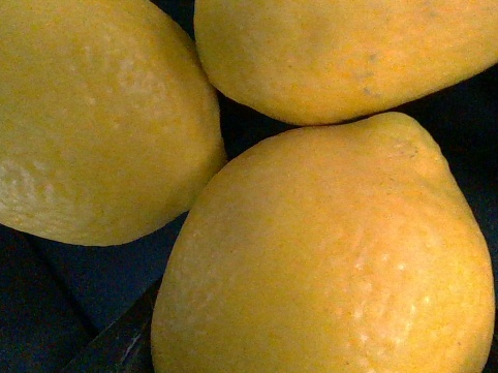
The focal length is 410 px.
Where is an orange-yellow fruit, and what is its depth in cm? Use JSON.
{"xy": [325, 307], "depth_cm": 5.7}
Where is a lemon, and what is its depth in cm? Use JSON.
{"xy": [341, 33], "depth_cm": 6.1}
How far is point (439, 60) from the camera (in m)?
0.07
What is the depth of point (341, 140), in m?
0.07
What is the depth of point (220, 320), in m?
0.06
